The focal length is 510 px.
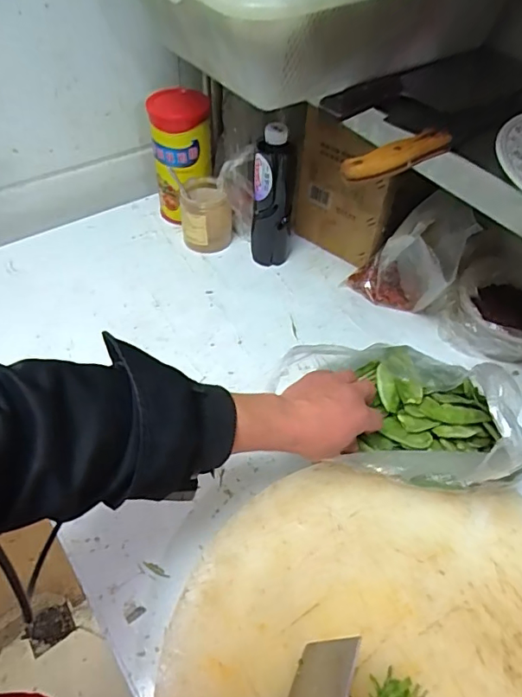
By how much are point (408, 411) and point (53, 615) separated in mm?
1139

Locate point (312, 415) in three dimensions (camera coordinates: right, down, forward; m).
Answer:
(0.049, 0.063, 0.478)

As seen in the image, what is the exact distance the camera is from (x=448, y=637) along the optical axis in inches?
18.55

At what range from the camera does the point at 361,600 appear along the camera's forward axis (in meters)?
0.486

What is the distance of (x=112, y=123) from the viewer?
0.971 meters

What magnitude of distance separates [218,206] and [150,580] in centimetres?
56.1

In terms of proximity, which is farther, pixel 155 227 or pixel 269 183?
pixel 155 227

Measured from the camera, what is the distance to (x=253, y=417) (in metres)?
0.440

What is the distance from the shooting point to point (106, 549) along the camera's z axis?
55.5 cm

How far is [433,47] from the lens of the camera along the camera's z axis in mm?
638

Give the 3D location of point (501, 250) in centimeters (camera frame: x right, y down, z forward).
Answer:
(40.2, -16.4, 84.7)

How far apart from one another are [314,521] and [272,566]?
0.064 meters

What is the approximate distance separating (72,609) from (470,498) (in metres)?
1.120

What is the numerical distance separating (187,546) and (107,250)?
21.03 inches

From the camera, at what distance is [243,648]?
45.6 centimetres

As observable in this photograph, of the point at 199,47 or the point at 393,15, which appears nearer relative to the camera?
the point at 393,15

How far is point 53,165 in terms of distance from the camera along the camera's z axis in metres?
0.895

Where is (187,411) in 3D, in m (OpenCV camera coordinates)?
(-0.056, 0.048, 0.386)

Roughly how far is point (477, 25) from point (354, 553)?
0.664 m

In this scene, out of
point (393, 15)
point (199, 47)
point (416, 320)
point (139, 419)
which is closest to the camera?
point (139, 419)

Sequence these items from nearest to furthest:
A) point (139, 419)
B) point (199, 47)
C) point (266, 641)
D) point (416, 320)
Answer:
point (139, 419)
point (266, 641)
point (199, 47)
point (416, 320)

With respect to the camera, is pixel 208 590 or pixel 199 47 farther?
pixel 199 47

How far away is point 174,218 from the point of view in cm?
92.7
